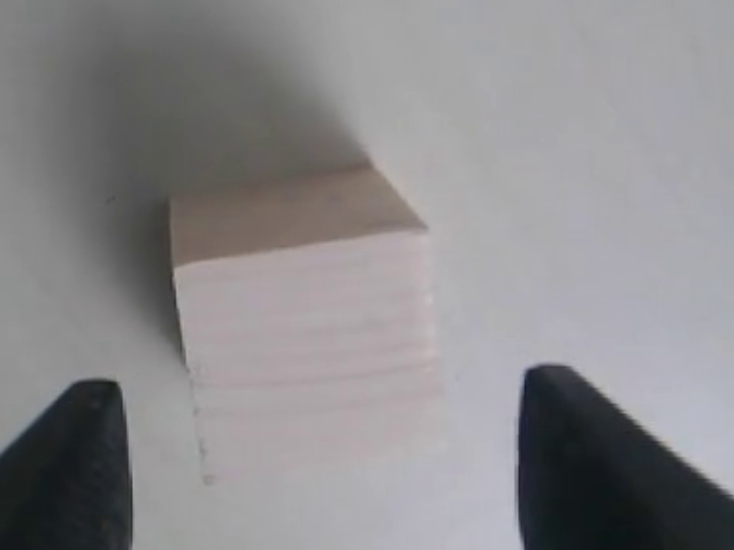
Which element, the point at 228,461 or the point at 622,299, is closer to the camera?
the point at 228,461

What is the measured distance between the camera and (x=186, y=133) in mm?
175

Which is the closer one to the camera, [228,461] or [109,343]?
[228,461]

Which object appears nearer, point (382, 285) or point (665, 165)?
point (382, 285)

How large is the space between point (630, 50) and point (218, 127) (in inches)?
3.15

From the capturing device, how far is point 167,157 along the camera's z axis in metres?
0.175

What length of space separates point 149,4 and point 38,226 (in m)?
0.045

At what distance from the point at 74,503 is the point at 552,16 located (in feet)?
0.427

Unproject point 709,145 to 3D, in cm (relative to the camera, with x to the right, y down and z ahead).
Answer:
(6.8, -2.6, 19.8)

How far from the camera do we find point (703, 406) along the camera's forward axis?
0.219m

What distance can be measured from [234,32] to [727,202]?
106 mm

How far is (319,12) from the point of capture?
172 millimetres

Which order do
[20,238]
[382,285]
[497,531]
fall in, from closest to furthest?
[382,285] → [20,238] → [497,531]

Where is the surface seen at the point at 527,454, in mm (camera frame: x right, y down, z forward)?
(17, 19, 107)

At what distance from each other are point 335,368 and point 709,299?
9.6cm

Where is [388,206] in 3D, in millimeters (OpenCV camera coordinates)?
(4, -11, 161)

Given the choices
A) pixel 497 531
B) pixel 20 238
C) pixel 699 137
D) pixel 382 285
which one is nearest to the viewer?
pixel 382 285

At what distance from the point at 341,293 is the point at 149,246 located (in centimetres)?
4.9

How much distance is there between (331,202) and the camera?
0.165 meters

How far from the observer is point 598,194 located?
0.196 m

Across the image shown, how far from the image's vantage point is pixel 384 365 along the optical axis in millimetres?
154

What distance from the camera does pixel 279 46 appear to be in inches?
6.80

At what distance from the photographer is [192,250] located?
0.491ft
